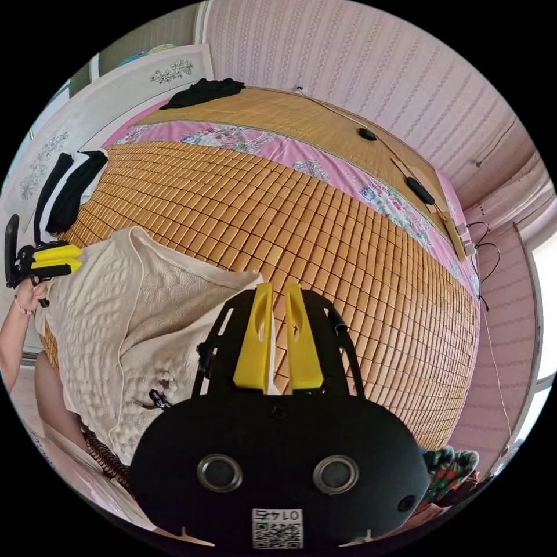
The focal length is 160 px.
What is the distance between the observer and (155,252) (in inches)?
10.50

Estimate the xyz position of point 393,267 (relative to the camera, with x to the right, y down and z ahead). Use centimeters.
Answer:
(27.6, -4.1, 33.7)

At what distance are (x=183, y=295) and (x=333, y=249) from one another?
29.9cm

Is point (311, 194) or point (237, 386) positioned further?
point (311, 194)

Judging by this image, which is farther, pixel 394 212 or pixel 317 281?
pixel 394 212

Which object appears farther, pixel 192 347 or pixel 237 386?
pixel 192 347

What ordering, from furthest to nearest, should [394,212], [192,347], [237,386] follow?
[394,212], [192,347], [237,386]

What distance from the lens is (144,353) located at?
0.690 feet

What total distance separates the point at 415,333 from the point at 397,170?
68.6cm

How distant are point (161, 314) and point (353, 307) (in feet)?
1.16

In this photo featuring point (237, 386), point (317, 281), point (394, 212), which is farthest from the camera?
point (394, 212)

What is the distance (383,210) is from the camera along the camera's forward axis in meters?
0.39

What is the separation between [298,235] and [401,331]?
307mm

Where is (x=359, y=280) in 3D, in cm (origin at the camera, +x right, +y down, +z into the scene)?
(16.4, -0.8, 31.0)

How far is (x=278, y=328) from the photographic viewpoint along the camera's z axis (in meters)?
0.26

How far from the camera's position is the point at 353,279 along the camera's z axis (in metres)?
0.31

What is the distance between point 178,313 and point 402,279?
0.48 metres

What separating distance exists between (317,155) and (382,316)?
1.654 feet

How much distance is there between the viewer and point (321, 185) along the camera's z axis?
372 millimetres

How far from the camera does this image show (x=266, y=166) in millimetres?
369

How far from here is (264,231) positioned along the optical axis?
0.31 m

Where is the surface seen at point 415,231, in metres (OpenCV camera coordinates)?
(0.432, -0.168, 0.396)

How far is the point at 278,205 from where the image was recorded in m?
0.33
